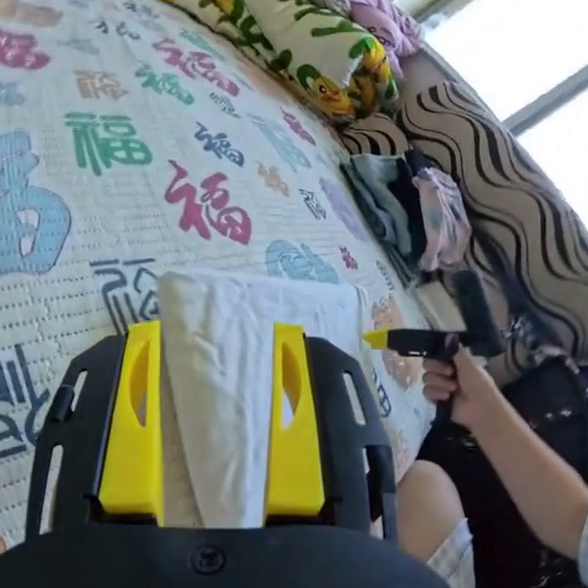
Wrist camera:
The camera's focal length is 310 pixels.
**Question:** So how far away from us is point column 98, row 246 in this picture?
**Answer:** Looks like 224mm.

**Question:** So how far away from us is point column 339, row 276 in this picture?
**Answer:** Looks like 518mm.

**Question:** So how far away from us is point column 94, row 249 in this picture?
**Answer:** Looks like 220mm.

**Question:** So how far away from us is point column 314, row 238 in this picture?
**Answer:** Looks like 515mm.

